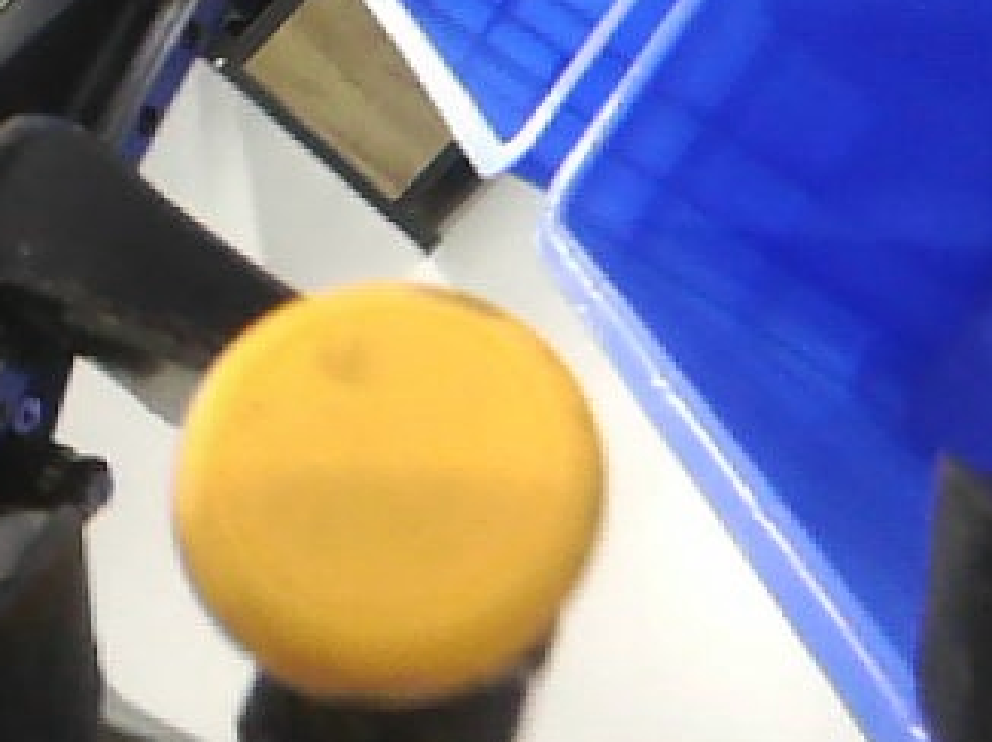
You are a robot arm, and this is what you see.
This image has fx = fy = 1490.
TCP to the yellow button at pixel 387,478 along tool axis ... 0.015 metres
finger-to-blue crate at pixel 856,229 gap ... 0.442 metres
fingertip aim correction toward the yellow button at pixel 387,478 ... 0.011 metres left, 0.002 metres up
